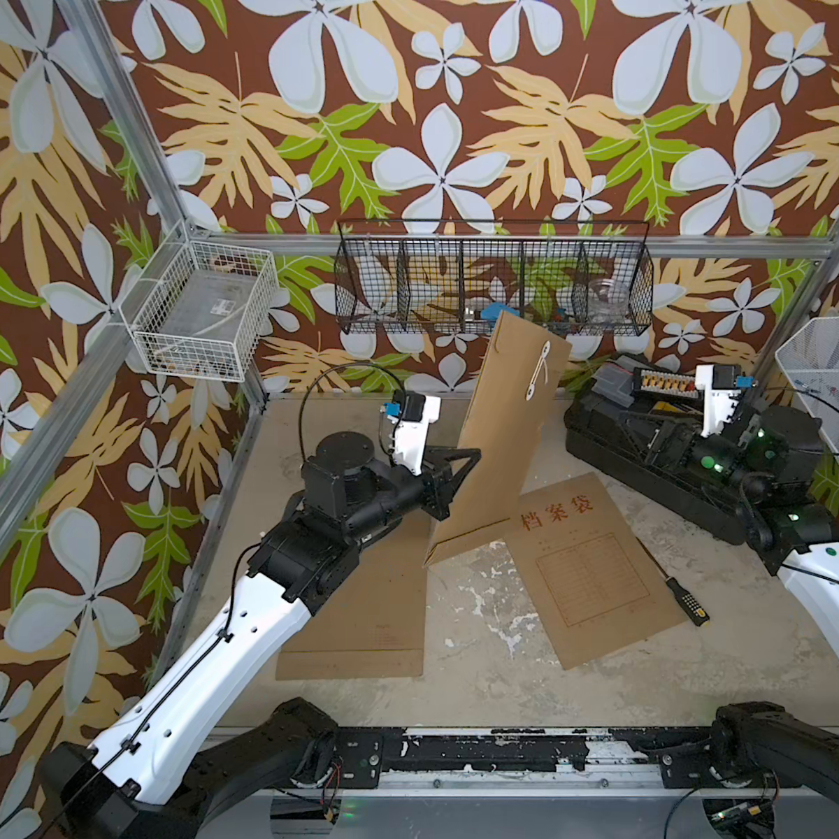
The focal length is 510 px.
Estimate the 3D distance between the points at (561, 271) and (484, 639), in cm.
68.9
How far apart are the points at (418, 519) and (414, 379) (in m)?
0.68
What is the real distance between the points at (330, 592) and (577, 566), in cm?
55.8
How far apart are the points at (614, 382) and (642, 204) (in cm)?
31.9
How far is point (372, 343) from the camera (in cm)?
115.9
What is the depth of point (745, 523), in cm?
57.4
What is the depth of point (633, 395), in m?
0.98
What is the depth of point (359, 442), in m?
0.51
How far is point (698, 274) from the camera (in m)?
1.02
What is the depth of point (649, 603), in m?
0.91
